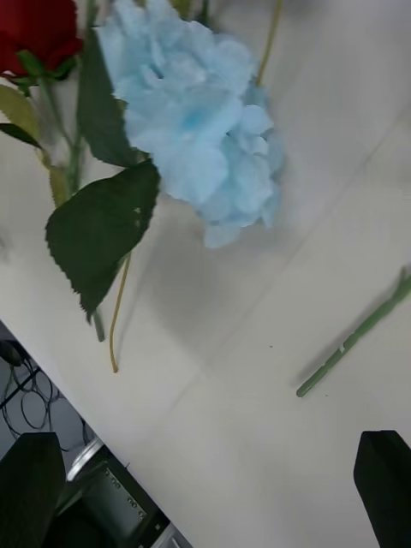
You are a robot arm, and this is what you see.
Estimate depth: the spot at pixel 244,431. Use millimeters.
286 mm.
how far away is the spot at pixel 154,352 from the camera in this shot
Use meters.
0.319 m.
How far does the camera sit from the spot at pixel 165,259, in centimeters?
29.1 cm.
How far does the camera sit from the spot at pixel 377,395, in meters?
0.227 m.
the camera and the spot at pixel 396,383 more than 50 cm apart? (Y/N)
N.
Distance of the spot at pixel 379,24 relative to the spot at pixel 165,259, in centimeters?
21.0 cm.
